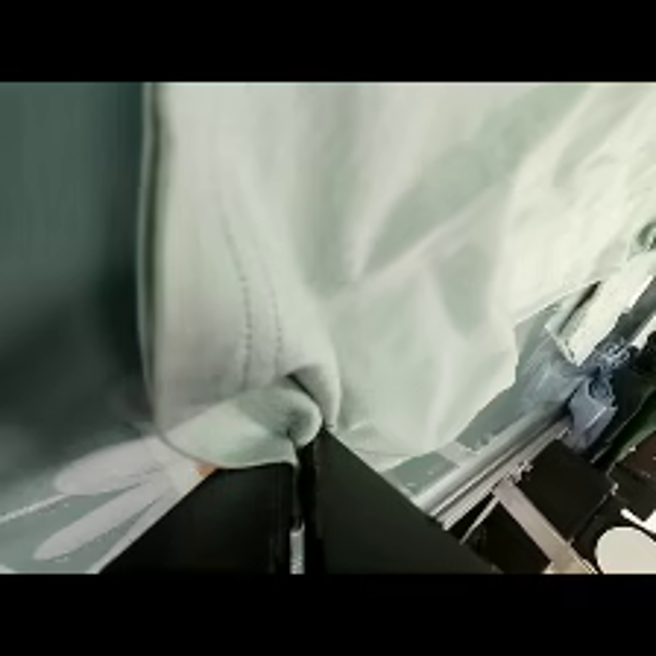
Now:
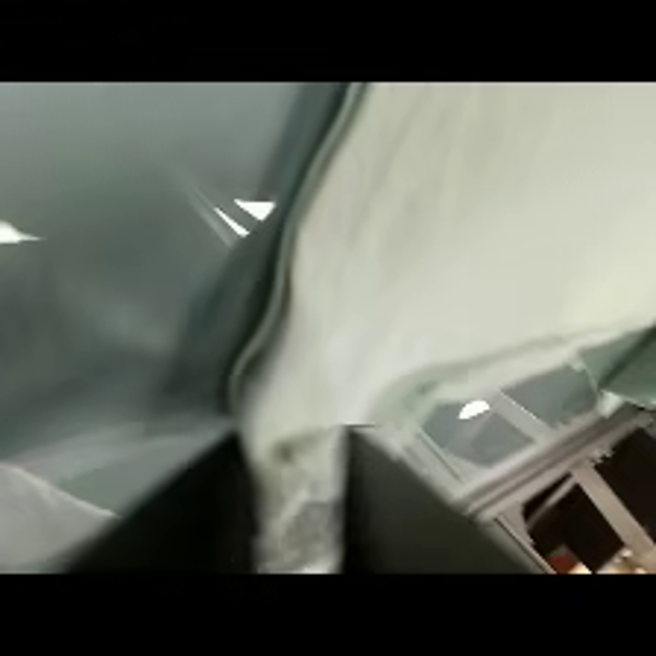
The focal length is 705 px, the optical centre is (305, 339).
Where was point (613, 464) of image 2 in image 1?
[531, 480]
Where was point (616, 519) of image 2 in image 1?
[539, 541]
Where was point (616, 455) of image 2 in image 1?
[534, 470]
